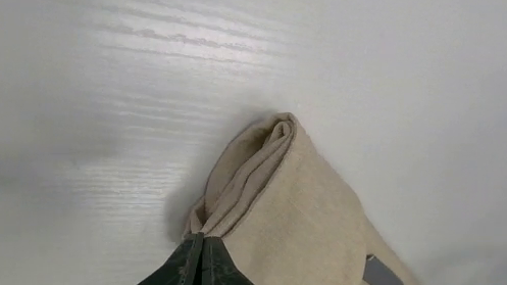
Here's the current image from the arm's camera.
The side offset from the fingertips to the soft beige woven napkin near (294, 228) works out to 1.8 in to the right.
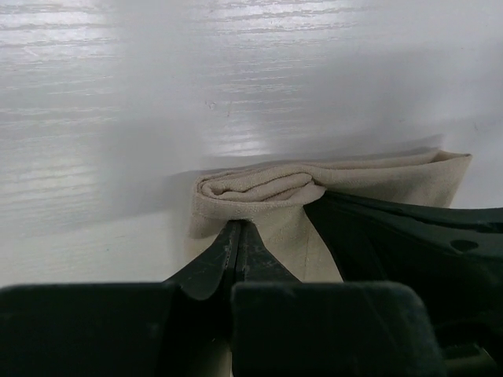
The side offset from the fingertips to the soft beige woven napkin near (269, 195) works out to 0.6 in to the right.
